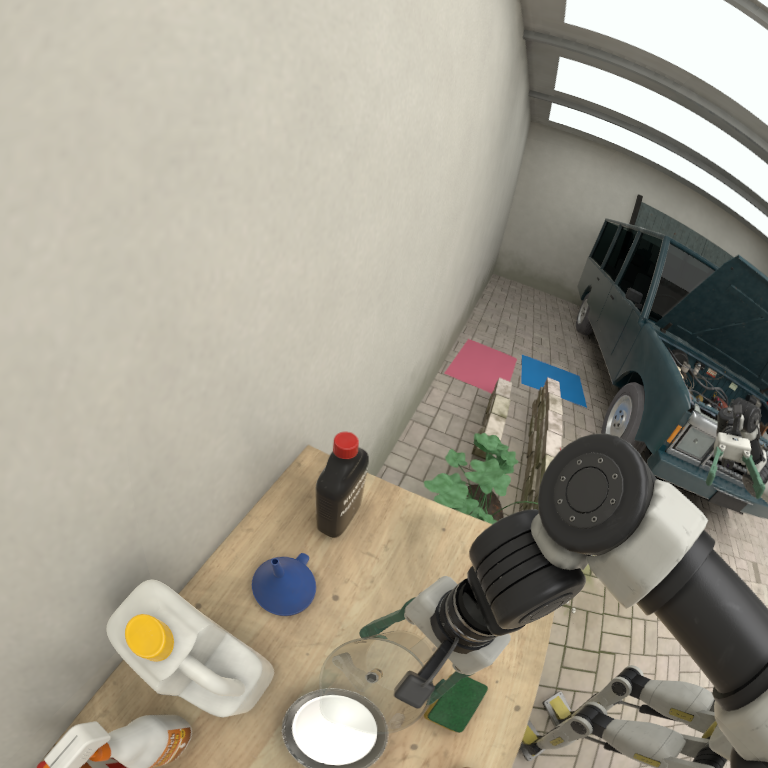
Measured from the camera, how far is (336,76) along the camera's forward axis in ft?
1.106

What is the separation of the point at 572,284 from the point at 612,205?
1682mm

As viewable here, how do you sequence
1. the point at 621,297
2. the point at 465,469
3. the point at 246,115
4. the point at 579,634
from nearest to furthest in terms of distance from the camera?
the point at 246,115
the point at 579,634
the point at 465,469
the point at 621,297

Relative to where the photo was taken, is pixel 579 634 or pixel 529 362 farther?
pixel 529 362

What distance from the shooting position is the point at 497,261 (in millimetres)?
5589

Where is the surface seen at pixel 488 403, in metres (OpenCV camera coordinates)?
(0.808, 0.151, 2.473)

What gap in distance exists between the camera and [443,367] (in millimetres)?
2831

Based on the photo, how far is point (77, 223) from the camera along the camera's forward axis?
0.161 m

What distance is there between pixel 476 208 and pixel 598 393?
7.626ft

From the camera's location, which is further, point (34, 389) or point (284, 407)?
point (284, 407)

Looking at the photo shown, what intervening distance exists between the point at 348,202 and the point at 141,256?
401mm

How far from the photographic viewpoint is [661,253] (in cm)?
192.9

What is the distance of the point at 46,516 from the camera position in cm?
18.9

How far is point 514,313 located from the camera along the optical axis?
422.5 centimetres

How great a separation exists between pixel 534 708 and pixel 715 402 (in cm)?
235.5

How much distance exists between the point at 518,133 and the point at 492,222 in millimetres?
1288

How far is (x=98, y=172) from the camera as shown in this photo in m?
0.156

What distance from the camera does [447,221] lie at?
4.074 ft

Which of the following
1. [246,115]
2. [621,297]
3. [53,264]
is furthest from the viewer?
[621,297]

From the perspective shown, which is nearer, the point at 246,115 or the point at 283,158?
the point at 246,115

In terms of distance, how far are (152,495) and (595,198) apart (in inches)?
252.09

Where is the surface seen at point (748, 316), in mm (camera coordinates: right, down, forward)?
(2479, -459, 1224)

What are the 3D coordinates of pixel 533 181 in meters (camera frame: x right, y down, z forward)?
(2.564, -3.472, 4.544)
